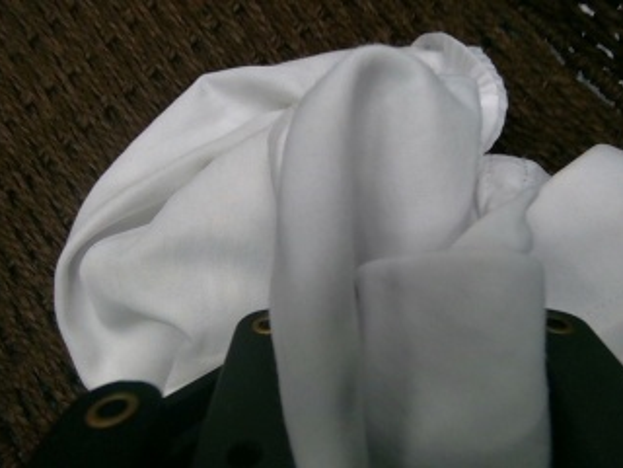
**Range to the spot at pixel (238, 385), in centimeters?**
6.7 centimeters

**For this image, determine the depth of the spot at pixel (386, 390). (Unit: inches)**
2.6 inches

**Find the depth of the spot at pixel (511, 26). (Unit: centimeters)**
15.4 centimeters

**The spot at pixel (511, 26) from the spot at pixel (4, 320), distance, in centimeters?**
22.6 centimeters

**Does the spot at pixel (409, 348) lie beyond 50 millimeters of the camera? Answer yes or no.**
yes

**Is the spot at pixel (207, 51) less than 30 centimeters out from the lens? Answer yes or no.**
yes

